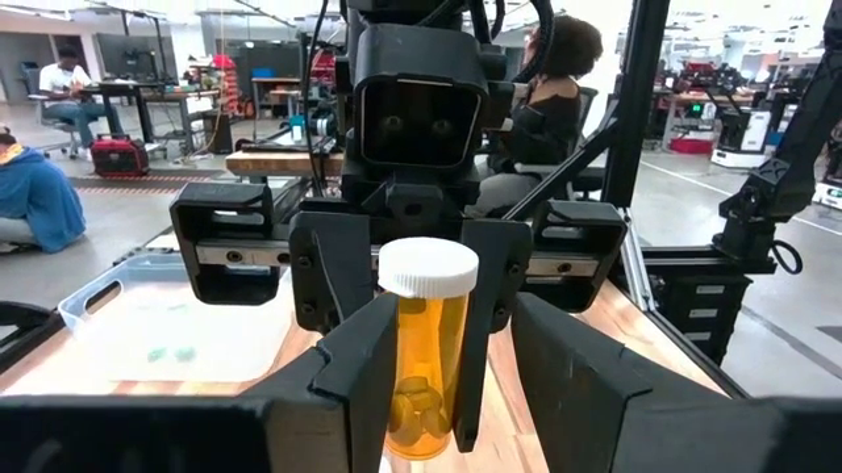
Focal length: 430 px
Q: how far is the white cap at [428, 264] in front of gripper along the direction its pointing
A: 1.4cm along the approach axis.
